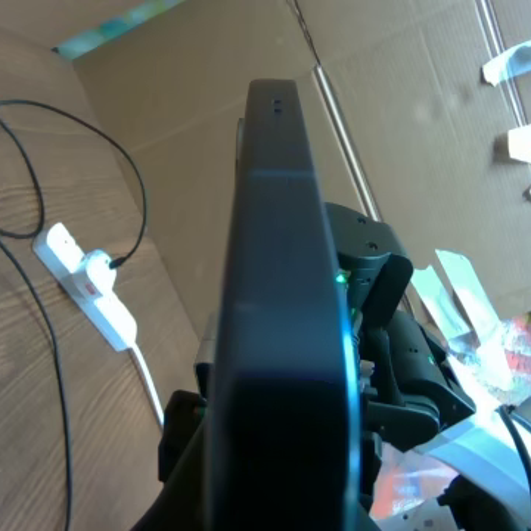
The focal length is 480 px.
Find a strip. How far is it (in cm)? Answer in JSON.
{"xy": [437, 300], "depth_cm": 96.1}
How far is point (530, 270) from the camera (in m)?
0.926
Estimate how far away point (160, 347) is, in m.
0.851
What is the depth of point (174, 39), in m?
0.921
